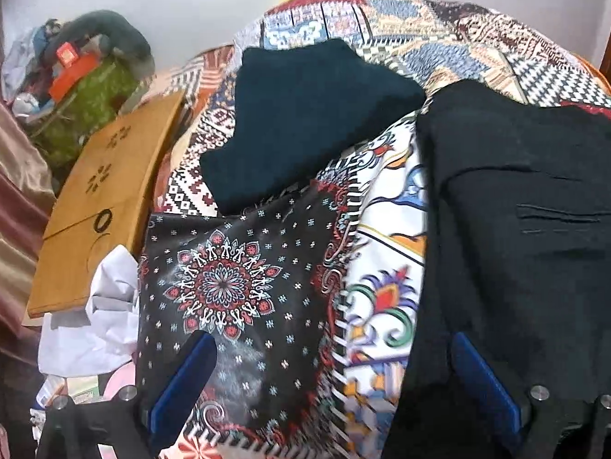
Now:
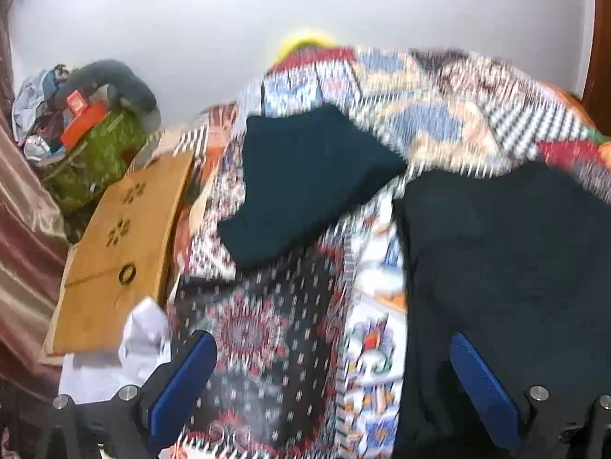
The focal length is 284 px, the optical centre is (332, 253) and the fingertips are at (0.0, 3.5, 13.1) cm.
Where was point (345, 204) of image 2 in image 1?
[351, 137]
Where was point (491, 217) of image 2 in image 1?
[536, 152]
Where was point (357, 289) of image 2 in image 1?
[364, 231]
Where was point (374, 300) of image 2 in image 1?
[387, 246]
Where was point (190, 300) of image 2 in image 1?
[162, 244]
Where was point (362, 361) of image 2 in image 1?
[372, 328]
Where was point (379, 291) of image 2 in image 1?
[393, 235]
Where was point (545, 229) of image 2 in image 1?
[595, 177]
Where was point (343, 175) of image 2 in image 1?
[349, 104]
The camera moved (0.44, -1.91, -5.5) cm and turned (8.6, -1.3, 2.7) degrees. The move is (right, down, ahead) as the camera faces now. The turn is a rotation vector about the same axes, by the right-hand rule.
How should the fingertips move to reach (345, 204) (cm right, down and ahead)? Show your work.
Match in image 1: (351, 137)
Lens distortion: too large to triangulate
Estimated depth ≈ 33.6 cm
Right of the camera = (x - centre x) · depth / focal length = (345 - 332) · 33.6 / 284 = 1.5 cm
Down from the camera = (y - centre y) · depth / focal length = (204 - 253) · 33.6 / 284 = -5.8 cm
From the fingertips = (right, down, depth) - fingertips = (1.5, -5.8, 33.6) - (0.0, 3.5, 13.1) = (1.5, -9.3, 20.5) cm
Is that point where the fingertips would close? no
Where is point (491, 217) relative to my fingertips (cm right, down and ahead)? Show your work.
Match in image 1: (536, 152)
Lens distortion: too large to triangulate
Estimated depth ≈ 20.7 cm
Right of the camera ≈ 13.1 cm
Down from the camera ≈ -3.0 cm
From the fingertips = (right, down, depth) - fingertips = (13.1, -3.0, 20.7) - (0.0, 3.5, 13.1) = (13.1, -6.5, 7.6) cm
Is that point where the fingertips would close? no
